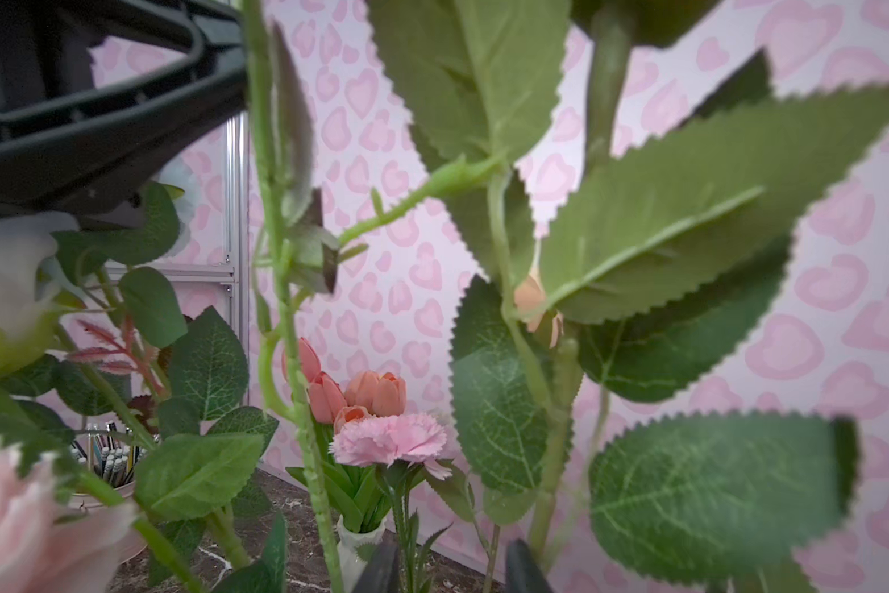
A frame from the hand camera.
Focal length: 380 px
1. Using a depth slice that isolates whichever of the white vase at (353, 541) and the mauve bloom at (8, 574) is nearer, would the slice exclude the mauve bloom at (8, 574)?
No
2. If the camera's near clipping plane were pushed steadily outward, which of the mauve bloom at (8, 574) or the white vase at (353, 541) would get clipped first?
The mauve bloom
